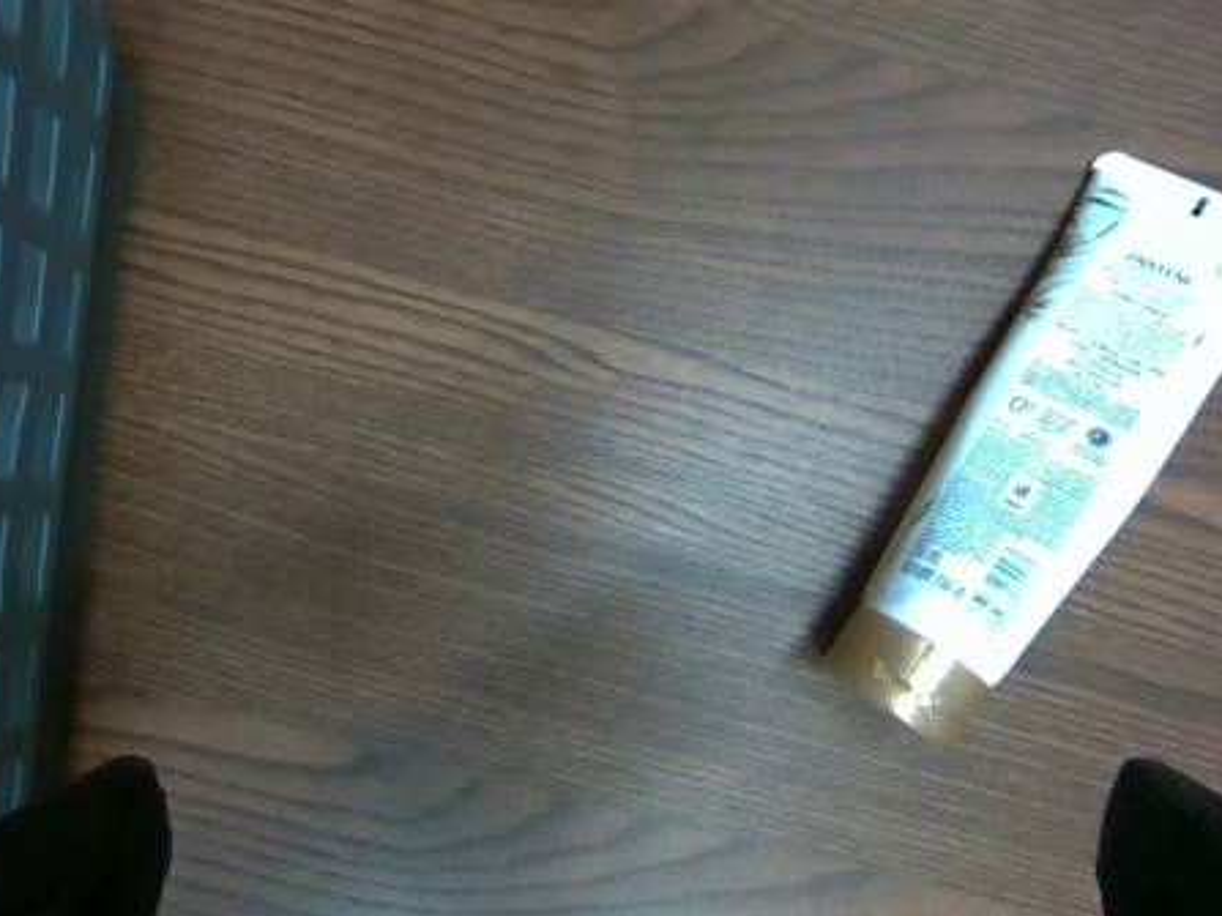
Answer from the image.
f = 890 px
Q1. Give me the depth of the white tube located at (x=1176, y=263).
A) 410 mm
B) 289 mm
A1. B

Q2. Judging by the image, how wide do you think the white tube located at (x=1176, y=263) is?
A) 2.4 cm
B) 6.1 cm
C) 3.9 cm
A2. B

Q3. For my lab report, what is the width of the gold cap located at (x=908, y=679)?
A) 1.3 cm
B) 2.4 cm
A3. B

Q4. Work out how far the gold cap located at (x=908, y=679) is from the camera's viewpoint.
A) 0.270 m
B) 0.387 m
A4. A

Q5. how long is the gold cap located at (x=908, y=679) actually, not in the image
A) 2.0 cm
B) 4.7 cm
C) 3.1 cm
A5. B

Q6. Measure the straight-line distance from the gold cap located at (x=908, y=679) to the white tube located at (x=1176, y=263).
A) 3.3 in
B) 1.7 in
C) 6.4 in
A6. C

